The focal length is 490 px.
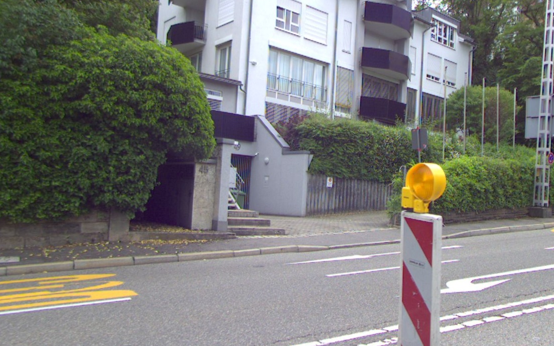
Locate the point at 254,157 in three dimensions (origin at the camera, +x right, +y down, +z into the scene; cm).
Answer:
(-107, -73, 2321)

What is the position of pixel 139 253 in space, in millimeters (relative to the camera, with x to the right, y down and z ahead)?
(-2561, 1448, 9248)

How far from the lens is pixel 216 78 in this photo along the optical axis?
24.2 metres

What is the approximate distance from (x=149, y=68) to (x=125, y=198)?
264 cm

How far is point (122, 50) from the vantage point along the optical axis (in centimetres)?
941

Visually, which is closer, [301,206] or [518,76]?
[301,206]

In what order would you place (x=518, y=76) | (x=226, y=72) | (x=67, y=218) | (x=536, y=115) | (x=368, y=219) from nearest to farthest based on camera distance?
(x=67, y=218), (x=368, y=219), (x=536, y=115), (x=226, y=72), (x=518, y=76)

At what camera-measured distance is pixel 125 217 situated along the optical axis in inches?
422

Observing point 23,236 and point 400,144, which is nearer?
point 23,236

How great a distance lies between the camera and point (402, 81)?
108 feet

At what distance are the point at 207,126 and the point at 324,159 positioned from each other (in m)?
10.7

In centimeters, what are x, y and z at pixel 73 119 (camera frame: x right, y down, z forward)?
(-396, -101, 968)

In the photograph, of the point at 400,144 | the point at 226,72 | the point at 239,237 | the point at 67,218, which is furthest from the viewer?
the point at 226,72

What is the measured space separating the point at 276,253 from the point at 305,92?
19479mm

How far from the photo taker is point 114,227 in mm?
10530

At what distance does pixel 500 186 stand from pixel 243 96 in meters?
13.0

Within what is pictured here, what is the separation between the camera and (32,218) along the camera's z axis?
982 cm

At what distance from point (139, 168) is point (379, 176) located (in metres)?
13.7

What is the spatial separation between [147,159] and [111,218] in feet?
4.74

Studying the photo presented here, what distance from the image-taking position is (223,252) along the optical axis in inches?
396

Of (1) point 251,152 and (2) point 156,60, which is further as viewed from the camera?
(1) point 251,152

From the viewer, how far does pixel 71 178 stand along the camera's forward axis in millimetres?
9766

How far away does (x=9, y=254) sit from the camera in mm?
8782
